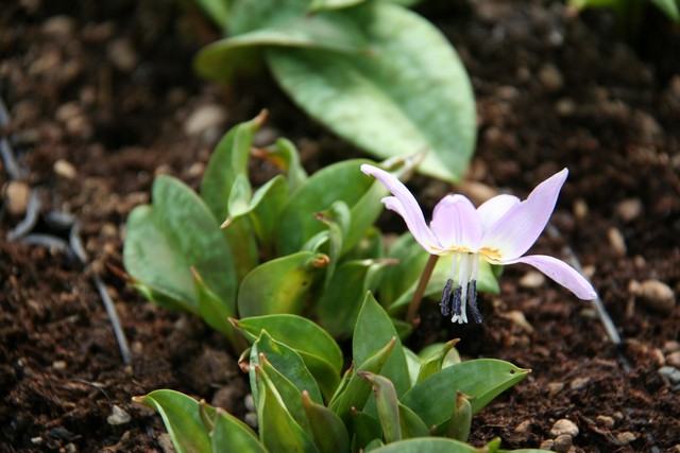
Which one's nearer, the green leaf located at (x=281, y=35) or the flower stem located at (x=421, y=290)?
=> the flower stem
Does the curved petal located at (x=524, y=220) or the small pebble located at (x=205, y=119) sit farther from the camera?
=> the small pebble
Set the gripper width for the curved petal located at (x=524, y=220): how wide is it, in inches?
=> about 0.3in
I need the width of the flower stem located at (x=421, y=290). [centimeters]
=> about 0.2cm
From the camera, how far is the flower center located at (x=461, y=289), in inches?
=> about 11.9in
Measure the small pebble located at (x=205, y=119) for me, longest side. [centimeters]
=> about 1.5cm
